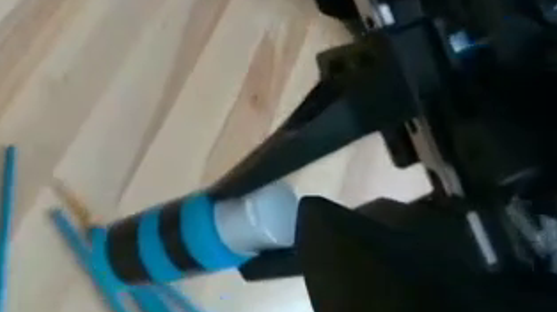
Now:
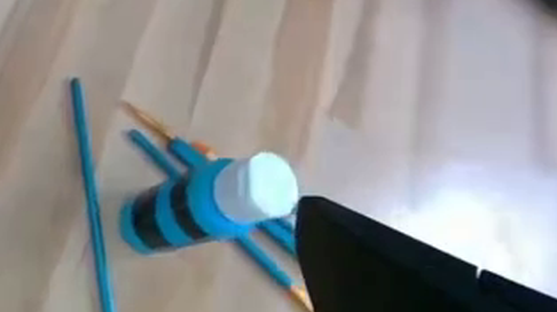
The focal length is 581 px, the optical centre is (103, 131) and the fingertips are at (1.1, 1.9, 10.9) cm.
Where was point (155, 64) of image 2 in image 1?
[92, 149]
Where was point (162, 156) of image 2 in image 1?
[78, 242]
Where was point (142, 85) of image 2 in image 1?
[76, 167]
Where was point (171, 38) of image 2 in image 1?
[113, 127]
